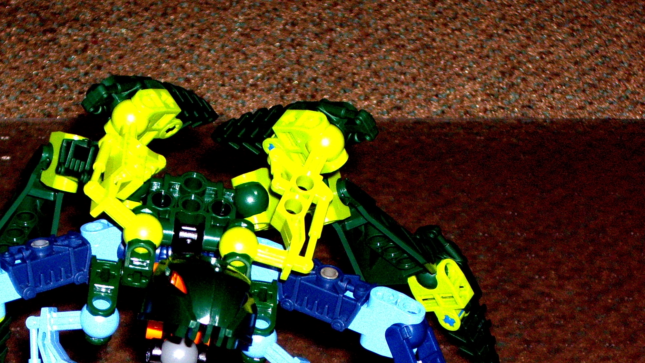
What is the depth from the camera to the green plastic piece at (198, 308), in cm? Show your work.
Edges: (144, 304), (253, 304)
Physical size across the view: about 2.8 cm
Apparent size = 253 - 144 = 109 px
Focal length: about 2460 px
Depth = focal length * physical size / apparent size = 2460 * 2.8 / 109 = 63.2 cm
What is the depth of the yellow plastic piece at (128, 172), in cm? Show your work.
Edges: (152, 88), (125, 241)
Physical size across the view: about 4.1 cm
Apparent size = sqrt((152 - 125)^2 + (241 - 88)^2) = 155 px
Depth = focal length * physical size / apparent size = 2460 * 4.1 / 155 = 65.1 cm
